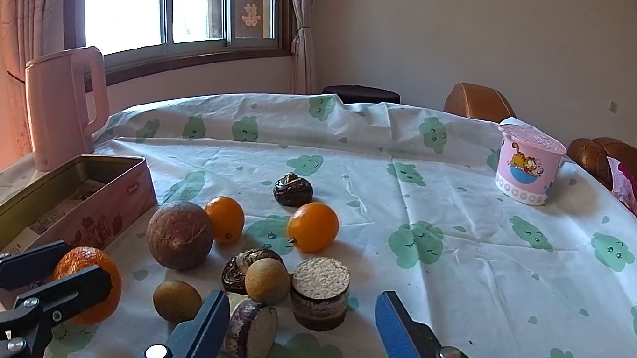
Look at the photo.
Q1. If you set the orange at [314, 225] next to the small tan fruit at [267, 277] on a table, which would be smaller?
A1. the small tan fruit

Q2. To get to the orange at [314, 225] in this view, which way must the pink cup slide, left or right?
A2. left

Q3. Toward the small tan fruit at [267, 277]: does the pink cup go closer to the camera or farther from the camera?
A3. closer

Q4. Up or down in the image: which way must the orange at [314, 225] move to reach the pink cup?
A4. up

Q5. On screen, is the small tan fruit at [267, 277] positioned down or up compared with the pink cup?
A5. down

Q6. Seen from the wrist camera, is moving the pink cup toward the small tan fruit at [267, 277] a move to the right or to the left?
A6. left

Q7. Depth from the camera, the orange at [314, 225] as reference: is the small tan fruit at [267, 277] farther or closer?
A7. closer

